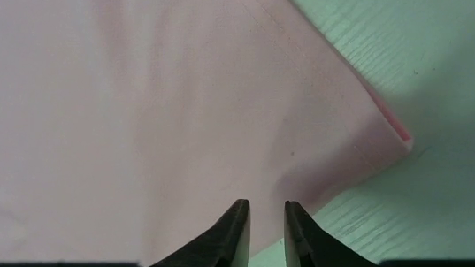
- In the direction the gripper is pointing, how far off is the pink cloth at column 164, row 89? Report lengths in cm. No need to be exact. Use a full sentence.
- The forward distance from the fingertips along the gripper's pointing direction to the pink cloth at column 164, row 89 is 6 centimeters.
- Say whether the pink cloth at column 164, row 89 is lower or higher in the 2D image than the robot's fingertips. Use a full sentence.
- In the 2D image, the pink cloth at column 164, row 89 appears higher than the robot's fingertips.
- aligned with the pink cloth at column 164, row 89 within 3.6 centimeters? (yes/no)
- No.
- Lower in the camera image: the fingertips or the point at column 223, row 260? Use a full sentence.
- The point at column 223, row 260 is lower in the camera image.
